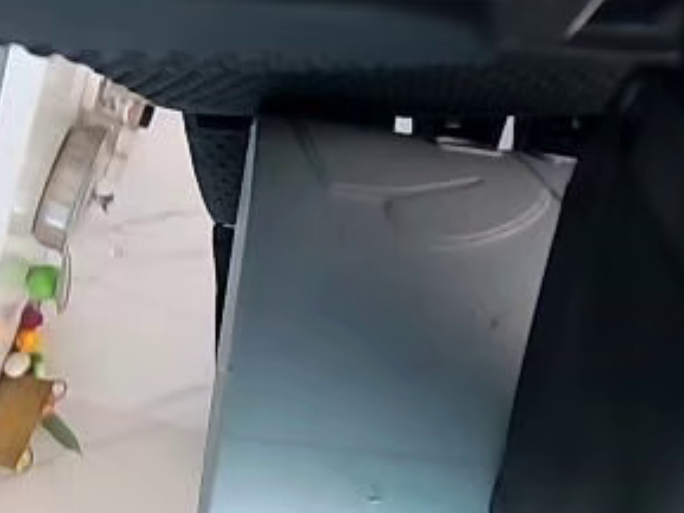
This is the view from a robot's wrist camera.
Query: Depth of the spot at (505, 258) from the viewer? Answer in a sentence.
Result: The spot at (505, 258) is at a depth of 8.2 centimeters.
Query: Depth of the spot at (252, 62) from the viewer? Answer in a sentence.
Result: The spot at (252, 62) is at a depth of 6.7 centimeters.
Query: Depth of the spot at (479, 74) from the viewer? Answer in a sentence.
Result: The spot at (479, 74) is at a depth of 7.2 centimeters.
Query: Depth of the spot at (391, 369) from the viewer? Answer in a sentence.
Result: The spot at (391, 369) is at a depth of 7.9 centimeters.
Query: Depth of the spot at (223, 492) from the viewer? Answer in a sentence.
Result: The spot at (223, 492) is at a depth of 8.0 centimeters.
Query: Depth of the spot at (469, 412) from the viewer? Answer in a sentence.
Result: The spot at (469, 412) is at a depth of 7.8 centimeters.
